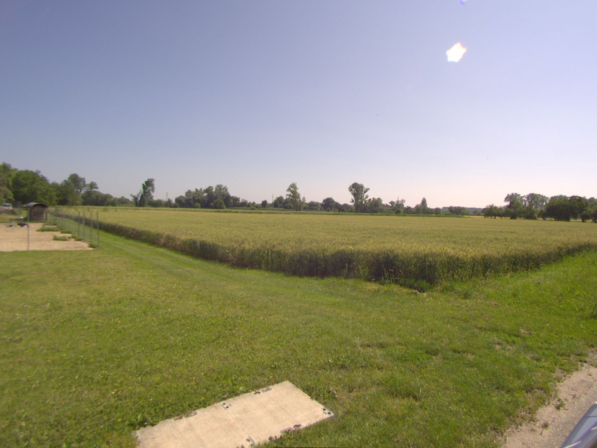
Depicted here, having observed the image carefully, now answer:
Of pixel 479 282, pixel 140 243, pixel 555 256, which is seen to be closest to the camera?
pixel 479 282

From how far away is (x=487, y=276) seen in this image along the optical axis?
8272mm

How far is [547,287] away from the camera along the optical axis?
6.95 meters

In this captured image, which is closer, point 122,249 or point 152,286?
point 152,286

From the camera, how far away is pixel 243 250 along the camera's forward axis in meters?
14.0

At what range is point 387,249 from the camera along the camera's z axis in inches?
351

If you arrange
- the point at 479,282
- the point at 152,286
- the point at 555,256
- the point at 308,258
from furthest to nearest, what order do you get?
1. the point at 555,256
2. the point at 308,258
3. the point at 152,286
4. the point at 479,282

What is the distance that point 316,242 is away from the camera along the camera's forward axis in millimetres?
12187

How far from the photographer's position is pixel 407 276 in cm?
828

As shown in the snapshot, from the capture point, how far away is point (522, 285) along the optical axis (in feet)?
23.8

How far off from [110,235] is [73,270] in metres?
18.4

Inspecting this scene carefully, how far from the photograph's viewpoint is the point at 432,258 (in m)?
8.03

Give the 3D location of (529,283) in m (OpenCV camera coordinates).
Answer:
(4.76, 1.18, 7.49)

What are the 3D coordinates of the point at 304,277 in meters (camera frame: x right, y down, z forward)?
(0.16, 1.40, 10.14)

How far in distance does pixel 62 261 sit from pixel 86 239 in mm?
11328

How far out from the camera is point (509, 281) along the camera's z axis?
26.3 ft

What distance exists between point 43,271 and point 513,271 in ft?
41.9

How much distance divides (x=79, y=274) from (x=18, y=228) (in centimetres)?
2854

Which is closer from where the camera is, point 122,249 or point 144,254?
point 144,254

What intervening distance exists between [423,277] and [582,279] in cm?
307

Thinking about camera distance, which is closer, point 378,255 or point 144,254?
point 378,255

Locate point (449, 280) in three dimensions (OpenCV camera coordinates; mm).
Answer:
(3180, 1137, 7705)

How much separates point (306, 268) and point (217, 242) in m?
6.11
